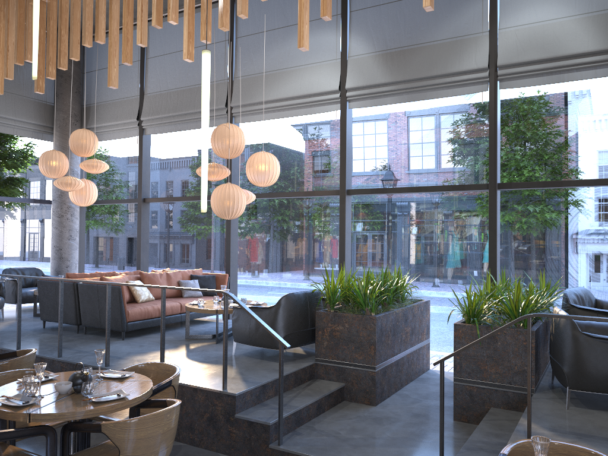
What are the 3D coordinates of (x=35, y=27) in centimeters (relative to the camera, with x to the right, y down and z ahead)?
(-220, -164, 432)

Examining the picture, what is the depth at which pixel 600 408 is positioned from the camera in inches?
164

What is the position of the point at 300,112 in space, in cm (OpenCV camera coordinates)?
(-5, -175, 799)

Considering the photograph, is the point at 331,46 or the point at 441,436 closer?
the point at 441,436

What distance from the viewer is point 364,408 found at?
17.1 feet

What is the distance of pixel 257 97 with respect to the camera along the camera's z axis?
831 cm

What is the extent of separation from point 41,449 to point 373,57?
6.08 metres

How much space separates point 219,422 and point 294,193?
13.7 ft

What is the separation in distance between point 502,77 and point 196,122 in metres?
4.99

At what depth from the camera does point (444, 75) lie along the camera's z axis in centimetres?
682

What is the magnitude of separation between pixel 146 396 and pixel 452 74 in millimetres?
5352

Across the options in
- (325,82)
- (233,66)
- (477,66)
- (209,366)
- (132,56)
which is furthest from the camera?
(233,66)

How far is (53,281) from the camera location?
23.9 ft

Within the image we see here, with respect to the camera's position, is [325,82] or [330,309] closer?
[330,309]

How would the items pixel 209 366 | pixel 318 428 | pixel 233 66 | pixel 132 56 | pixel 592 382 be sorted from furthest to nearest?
pixel 233 66, pixel 132 56, pixel 209 366, pixel 318 428, pixel 592 382

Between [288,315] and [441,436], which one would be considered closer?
[441,436]

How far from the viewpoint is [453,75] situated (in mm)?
6794

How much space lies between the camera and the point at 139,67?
9767 mm

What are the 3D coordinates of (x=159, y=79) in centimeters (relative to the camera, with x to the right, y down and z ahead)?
(-261, -268, 950)

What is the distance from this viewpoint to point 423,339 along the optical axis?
6.61 m

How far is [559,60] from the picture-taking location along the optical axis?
20.3 ft

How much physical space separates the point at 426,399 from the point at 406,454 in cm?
152

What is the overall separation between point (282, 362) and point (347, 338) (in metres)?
1.34
